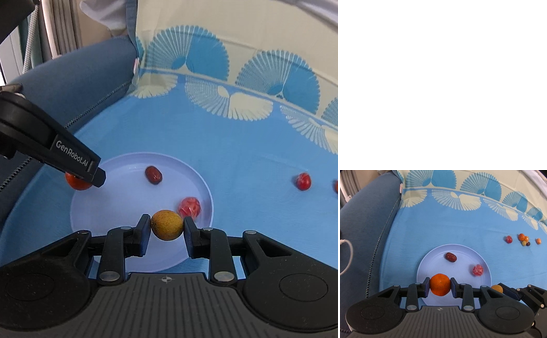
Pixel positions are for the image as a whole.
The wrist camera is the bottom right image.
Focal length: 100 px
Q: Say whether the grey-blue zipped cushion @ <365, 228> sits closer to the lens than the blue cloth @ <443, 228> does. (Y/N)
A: Y
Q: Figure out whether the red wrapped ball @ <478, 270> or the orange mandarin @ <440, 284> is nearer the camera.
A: the orange mandarin
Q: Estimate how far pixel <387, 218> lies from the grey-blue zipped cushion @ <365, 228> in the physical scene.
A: 12.2 cm
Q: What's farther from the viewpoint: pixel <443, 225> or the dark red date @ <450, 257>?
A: pixel <443, 225>
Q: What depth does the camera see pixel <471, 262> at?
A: 26.9 cm
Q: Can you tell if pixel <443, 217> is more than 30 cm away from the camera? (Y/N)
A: Y
